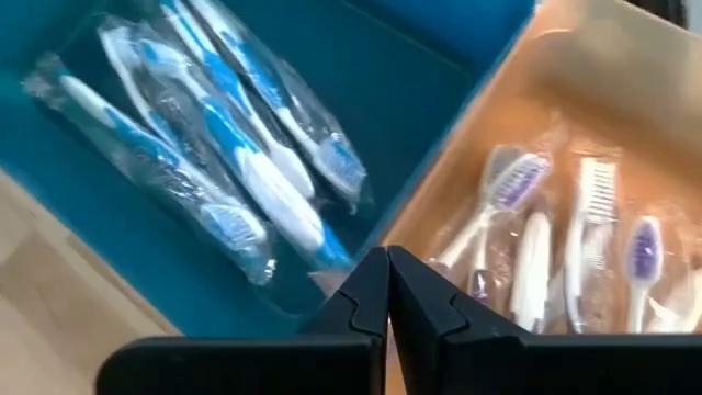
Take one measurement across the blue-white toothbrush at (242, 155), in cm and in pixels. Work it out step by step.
True span ≈ 1.8 cm
Opposite edges: (229, 167), (256, 144)
Span in the image = √((256 − 229)² + (167 − 144)²) = 35 px
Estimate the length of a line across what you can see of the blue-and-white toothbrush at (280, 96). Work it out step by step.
True span ≈ 2.3 cm
Opposite edges: (269, 105), (301, 81)
Span in the image = √((301 − 269)² + (105 − 81)²) = 40 px
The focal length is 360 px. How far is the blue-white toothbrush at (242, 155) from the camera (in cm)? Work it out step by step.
Distance from the camera = focal length × true span / span in the image = 360 × 1.8 / 35 = 18.5 cm
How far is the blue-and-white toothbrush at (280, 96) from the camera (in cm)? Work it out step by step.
Distance from the camera = focal length × true span / span in the image = 360 × 2.3 / 40 = 20.7 cm
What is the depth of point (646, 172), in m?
0.163
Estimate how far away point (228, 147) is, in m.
0.188
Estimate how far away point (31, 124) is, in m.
0.201
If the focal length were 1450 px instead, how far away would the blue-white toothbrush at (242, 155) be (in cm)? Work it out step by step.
Distance from the camera = focal length × true span / span in the image = 1450 × 1.8 / 35 = 74.6 cm
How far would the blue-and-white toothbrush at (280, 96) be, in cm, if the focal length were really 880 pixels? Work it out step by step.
Distance from the camera = focal length × true span / span in the image = 880 × 2.3 / 40 = 50.6 cm
